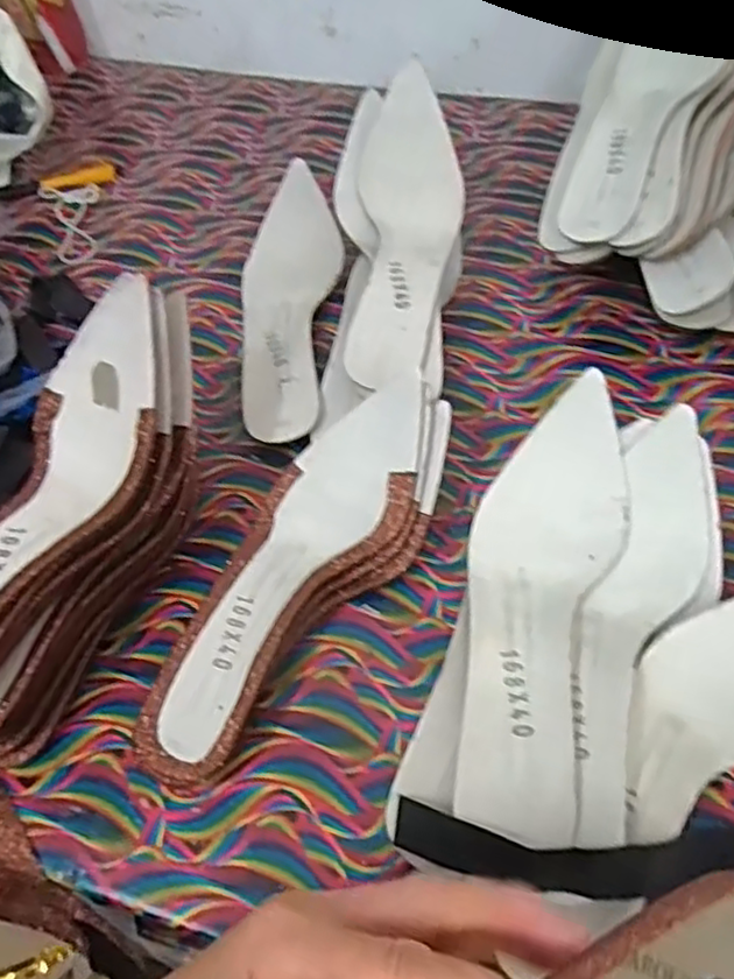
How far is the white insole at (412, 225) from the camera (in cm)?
53.5
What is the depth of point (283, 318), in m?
0.540
